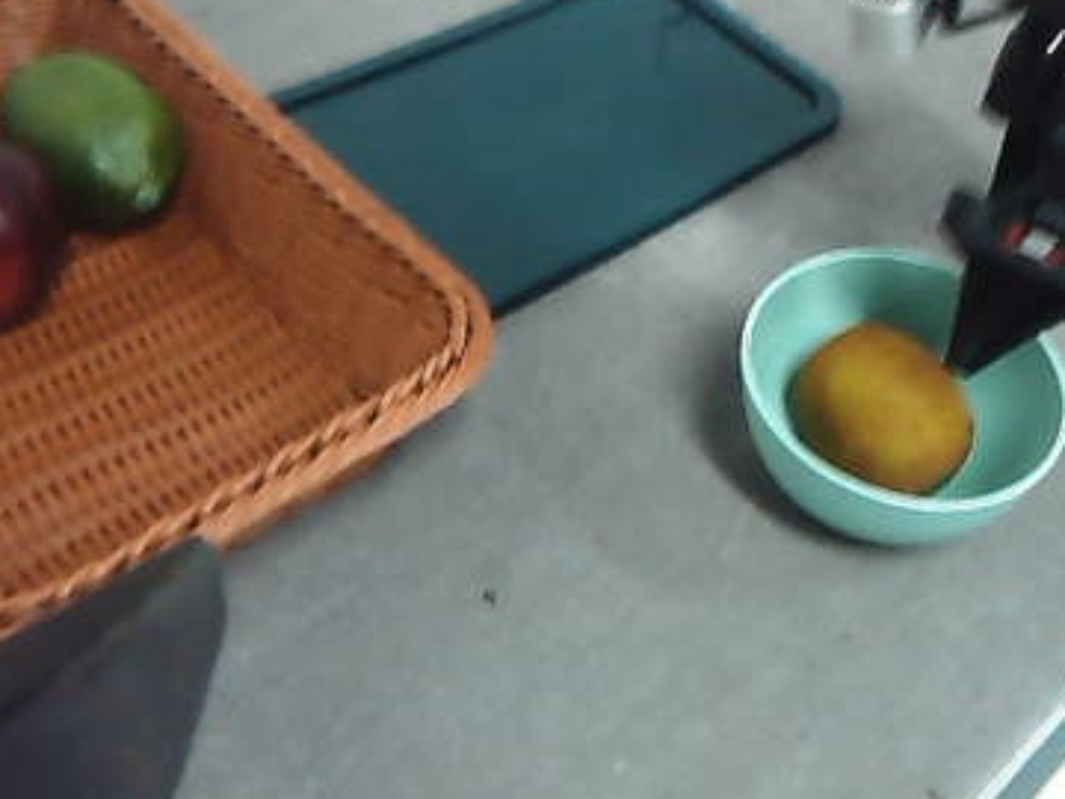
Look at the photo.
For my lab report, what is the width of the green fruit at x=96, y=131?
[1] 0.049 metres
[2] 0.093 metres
[1]
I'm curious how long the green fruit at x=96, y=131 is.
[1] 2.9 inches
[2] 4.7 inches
[1]
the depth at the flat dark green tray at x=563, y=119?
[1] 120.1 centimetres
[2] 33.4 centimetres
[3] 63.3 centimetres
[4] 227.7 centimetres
[3]
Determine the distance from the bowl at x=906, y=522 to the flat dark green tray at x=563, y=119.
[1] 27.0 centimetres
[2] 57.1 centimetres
[1]
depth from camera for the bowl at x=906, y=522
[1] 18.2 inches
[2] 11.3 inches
[1]
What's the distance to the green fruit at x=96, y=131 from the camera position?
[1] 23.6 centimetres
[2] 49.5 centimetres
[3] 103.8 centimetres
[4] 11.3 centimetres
[2]
